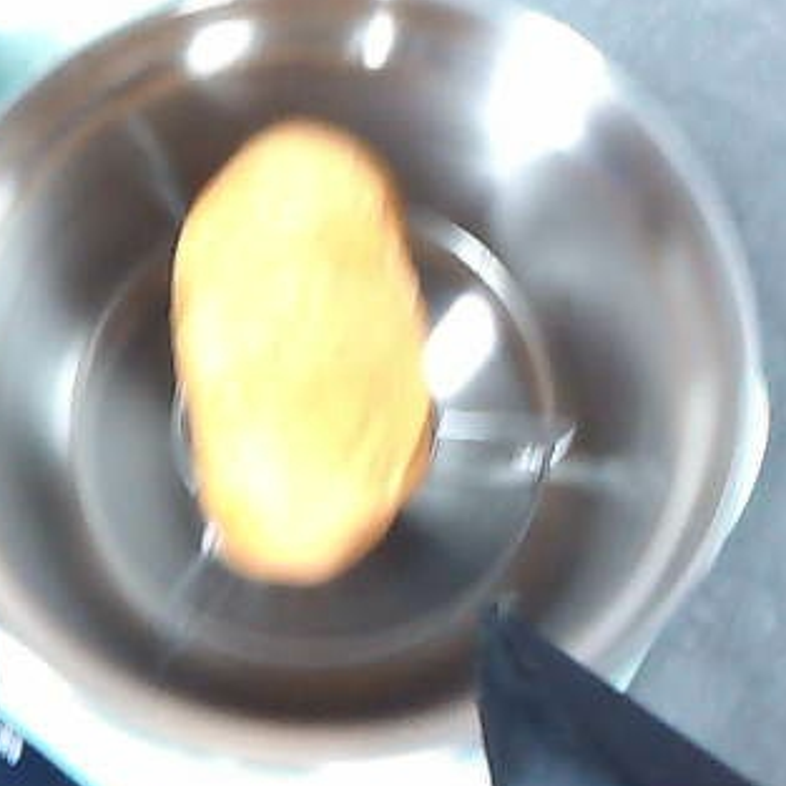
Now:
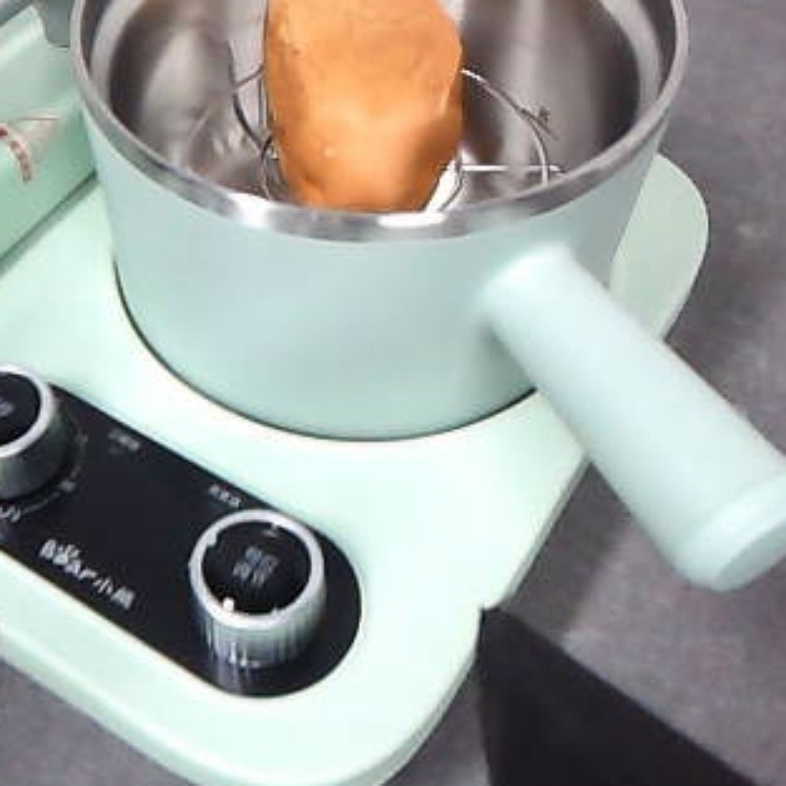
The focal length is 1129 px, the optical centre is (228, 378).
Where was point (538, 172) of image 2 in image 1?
[539, 447]
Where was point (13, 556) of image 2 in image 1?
out of view
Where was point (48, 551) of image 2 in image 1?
out of view
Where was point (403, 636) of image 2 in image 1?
out of view
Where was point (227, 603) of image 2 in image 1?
out of view
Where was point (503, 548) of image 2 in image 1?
out of view
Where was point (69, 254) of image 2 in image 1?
out of view
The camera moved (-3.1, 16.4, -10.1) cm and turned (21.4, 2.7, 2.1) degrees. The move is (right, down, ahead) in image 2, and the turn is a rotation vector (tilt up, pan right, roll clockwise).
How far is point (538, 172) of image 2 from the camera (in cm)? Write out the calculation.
Same point in image 1: (539, 447)
Lens distortion: small
With the camera's turn undone = (539, 447) rotated by (-21.4, -2.7, -2.1) degrees = (520, 886)
Disparity in y = 886 − 172 = 714 px
Pixels from centre = 886 − 378 = 508 px
Depth = (focal length × move down − pixels from centre × move ahead) ÷ disparity = (1129 × 16.4 − 508 × (-10.1)) ÷ 714 = (18515.6 − (-5130.8)) ÷ 714 = 23646.4 ÷ 714 = 33.1 cm
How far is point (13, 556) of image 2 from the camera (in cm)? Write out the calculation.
Same point in image 1: out of view, so can't triangulate
Depth ≈ 29.8 cm
